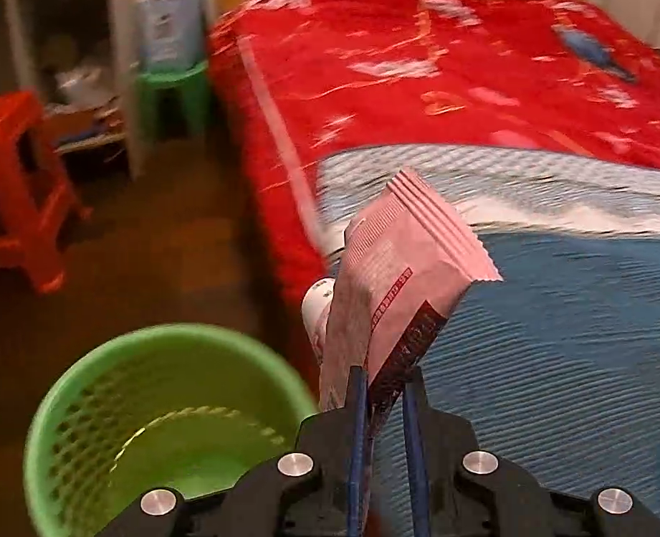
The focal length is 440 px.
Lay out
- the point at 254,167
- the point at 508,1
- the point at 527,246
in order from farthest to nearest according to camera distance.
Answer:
1. the point at 508,1
2. the point at 254,167
3. the point at 527,246

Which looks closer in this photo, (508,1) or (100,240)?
(100,240)

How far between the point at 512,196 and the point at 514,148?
119 mm

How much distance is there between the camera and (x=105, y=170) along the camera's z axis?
1424 mm

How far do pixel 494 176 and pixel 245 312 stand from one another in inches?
26.91

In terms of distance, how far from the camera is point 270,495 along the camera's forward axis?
0.070m

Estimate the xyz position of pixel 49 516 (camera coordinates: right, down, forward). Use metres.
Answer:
(-0.239, 0.201, 0.267)

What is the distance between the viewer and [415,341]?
107 mm

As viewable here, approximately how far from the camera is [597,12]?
52.79 inches

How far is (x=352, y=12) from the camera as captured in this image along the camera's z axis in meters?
1.162

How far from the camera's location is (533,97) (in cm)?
71.8

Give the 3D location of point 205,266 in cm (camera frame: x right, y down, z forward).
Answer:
(-32.1, -0.5, 110.5)

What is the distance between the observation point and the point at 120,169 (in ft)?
4.725

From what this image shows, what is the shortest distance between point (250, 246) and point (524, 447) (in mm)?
1013

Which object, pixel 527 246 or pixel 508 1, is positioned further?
pixel 508 1

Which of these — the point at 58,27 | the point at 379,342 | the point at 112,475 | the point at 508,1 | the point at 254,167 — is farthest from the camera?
the point at 508,1

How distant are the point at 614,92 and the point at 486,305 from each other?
0.984 metres

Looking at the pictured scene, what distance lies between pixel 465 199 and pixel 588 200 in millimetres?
166

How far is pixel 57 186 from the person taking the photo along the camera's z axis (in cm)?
107.7

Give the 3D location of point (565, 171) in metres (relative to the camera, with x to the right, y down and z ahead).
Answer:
(0.289, -0.122, 0.484)

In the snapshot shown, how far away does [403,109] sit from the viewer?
23.71 inches

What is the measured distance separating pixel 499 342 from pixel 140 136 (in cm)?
150.5

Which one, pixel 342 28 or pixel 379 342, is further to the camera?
pixel 342 28
